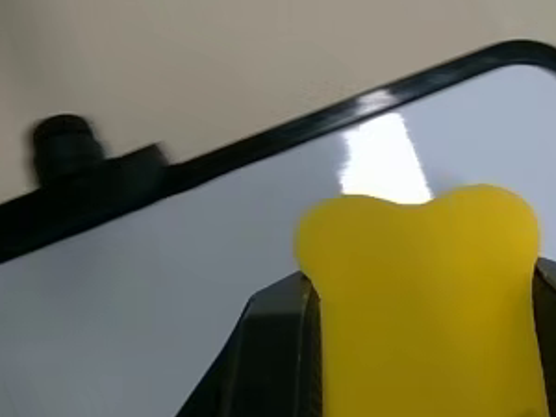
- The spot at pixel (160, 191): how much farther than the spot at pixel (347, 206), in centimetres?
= 2.6
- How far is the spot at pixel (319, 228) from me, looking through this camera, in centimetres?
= 9.8
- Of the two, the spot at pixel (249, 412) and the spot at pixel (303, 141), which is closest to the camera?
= spot at pixel (249, 412)
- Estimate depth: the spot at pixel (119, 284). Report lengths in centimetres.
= 12.0
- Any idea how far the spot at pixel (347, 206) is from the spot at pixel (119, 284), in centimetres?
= 4.2
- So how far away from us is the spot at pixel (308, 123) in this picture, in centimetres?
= 12.8
